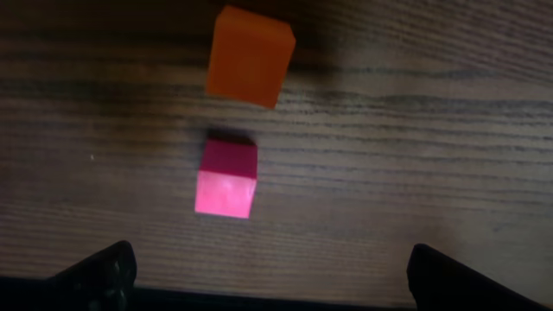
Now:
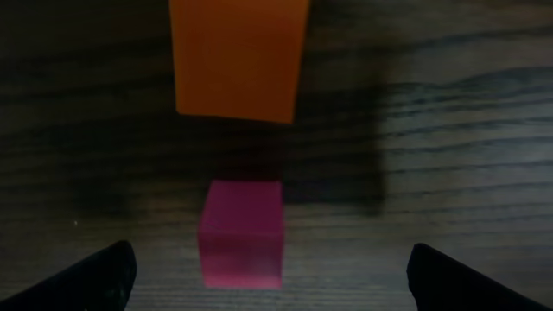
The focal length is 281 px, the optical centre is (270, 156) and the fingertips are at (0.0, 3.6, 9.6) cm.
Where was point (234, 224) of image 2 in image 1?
[224, 170]
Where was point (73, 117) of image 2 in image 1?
[112, 77]
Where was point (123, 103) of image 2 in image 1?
[153, 73]
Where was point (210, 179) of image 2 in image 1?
[205, 137]
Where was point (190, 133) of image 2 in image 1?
[198, 102]
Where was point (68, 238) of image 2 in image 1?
[85, 168]
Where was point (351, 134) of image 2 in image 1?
[310, 120]
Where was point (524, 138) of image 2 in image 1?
[420, 141]
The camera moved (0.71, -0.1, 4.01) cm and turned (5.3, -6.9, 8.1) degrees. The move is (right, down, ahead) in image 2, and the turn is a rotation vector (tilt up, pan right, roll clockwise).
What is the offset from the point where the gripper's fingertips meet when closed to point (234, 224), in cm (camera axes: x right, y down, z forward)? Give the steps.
In image 1: (224, 170)
Lens distortion: small
With the camera's turn undone = (224, 170) rotated by (-5.3, 6.9, -8.1) degrees = (262, 200)
Disparity in x = 262 - 234 = 28 px
Pixels from centre = 262 - 270 = -8 px
Depth = (focal length * move right - pixels from centre * move ahead) / disparity = (281 * 0.71 - (-8) * 4.01) / 28 = (199.51 - (-32.08)) / 28 = 231.59 / 28 = 8.3 cm
Right of the camera = (x - centre x) * depth / focal length = (234 - 270) * 8.3 / 281 = -1.1 cm
Down from the camera = (y - centre y) * depth / focal length = (224 - 156) * 8.3 / 281 = 2.0 cm
From the fingertips = (right, down, depth) - fingertips = (-1.1, 2.0, 8.3) - (0.0, 3.6, 9.6) = (-1.1, -1.6, -1.3) cm
If I closed now, would that point be between the fingertips? no
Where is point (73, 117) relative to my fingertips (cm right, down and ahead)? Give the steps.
In image 1: (112, 77)
Lens distortion: small
With the camera's turn undone = (112, 77) rotated by (-5.3, 6.9, -8.1) degrees = (149, 127)
Disparity in x = 149 - 73 = 76 px
Pixels from centre = 149 - 270 = -121 px
Depth = (focal length * move right - pixels from centre * move ahead) / disparity = (281 * 0.71 - (-121) * 4.01) / 76 = (199.51 - (-485.21)) / 76 = 684.72 / 76 = 9.0 cm
Right of the camera = (x - centre x) * depth / focal length = (73 - 270) * 9.0 / 281 = -6.3 cm
Down from the camera = (y - centre y) * depth / focal length = (117 - 156) * 9.0 / 281 = -1.2 cm
From the fingertips = (right, down, depth) - fingertips = (-6.3, -1.2, 9.0) - (0.0, 3.6, 9.6) = (-6.3, -4.8, -0.6) cm
If I closed now, would that point be between the fingertips? no
